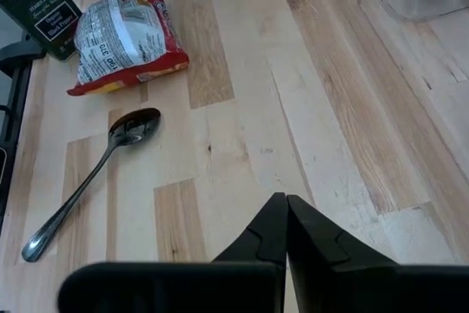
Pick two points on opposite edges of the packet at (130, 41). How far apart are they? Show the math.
True size ~ 9.7 cm
Endpoints: (76, 49), (176, 36)
Size in the image = sqrt((176 - 76)**2 + (49 - 36)**2) = 101 px
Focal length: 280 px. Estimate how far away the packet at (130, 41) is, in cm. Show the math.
Distance = focal length * true size / size in the image = 280 * 9.7 / 101 = 26.9 cm
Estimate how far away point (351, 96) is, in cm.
27.0
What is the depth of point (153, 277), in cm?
3.5
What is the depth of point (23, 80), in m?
0.33
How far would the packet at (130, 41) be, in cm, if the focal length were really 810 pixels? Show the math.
Distance = focal length * true size / size in the image = 810 * 9.7 / 101 = 77.8 cm
